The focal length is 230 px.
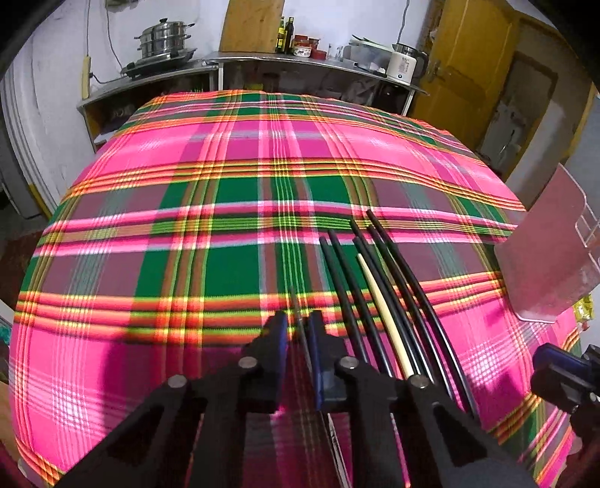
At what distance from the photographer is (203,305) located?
0.405 feet

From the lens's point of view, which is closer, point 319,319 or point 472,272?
point 319,319

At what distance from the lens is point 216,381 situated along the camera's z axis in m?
0.07

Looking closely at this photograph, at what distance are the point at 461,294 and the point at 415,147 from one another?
0.852ft

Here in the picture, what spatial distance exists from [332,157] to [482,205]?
231mm

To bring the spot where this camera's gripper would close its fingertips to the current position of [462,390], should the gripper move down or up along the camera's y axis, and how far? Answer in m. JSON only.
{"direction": "down", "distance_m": 0.054}

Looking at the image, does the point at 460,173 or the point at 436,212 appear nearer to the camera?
the point at 436,212

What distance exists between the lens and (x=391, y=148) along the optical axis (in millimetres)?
267

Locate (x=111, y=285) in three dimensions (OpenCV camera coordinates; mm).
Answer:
(-123, 18, 117)

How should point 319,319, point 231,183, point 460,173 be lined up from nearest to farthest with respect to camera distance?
point 319,319
point 231,183
point 460,173

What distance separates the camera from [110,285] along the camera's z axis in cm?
11.7

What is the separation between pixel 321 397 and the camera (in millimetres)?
66

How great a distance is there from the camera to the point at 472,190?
0.27 meters

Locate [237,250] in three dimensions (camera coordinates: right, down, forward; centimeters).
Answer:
(-3.8, -0.5, 14.7)

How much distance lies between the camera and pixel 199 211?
162mm

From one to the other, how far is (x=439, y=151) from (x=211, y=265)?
16.58 inches

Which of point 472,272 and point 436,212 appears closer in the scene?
point 472,272

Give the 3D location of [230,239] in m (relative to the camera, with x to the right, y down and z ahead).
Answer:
(-0.045, -0.012, 0.152)

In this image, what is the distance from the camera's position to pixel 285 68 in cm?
99.1

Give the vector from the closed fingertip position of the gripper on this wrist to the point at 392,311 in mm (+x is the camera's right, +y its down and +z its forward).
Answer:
(61, -1, 5)

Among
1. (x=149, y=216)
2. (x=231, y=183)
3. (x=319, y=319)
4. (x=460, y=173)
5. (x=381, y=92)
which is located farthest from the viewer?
(x=381, y=92)

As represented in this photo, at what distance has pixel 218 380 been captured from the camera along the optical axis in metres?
0.07

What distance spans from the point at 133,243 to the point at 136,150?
0.15 m

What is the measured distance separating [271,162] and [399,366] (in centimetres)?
19.9

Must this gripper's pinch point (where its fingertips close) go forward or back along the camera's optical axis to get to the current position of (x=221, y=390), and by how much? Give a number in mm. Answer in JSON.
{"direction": "back", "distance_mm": 69}

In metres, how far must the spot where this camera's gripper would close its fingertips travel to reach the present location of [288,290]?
0.02

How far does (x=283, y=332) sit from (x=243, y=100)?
1.286 ft
